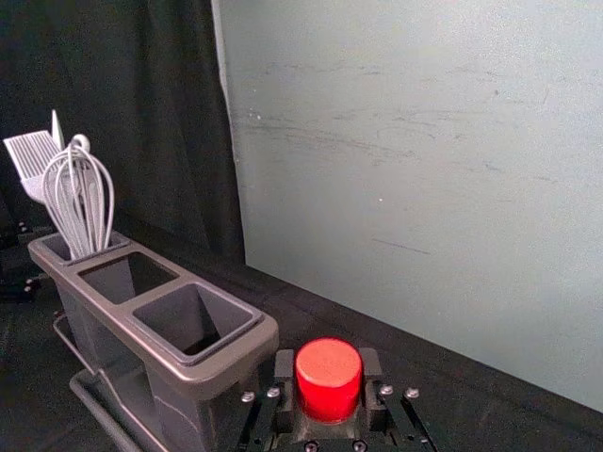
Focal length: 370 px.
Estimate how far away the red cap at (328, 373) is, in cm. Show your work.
Actual span ~ 3.1 cm
Endpoints: (328, 338), (328, 422)
Span in pixels = 422 - 338 = 84 px
Distance from the camera = focal length * actual span / span in pixels = 370 * 3.1 / 84 = 13.7 cm
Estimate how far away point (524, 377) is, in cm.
68.5
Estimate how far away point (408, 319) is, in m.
0.81
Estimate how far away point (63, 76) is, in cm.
73.6
